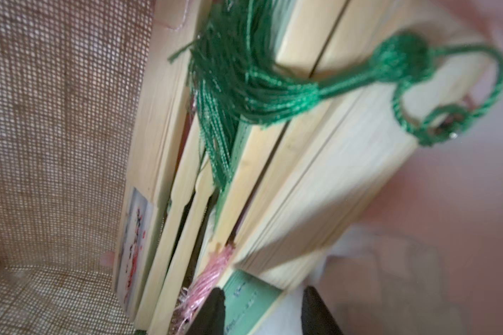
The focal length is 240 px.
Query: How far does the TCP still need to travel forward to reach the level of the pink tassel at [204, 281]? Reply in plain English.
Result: Along the tool axis, the pink tassel at [204, 281] sits beyond the tool tip by 16 millimetres.
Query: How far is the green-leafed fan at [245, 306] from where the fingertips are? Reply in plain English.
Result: The straight-line distance between the gripper tips and the green-leafed fan at [245, 306] is 19 millimetres.
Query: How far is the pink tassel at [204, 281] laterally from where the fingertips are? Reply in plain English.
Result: Measured left/right from the fingertips, the pink tassel at [204, 281] sits 29 millimetres left.
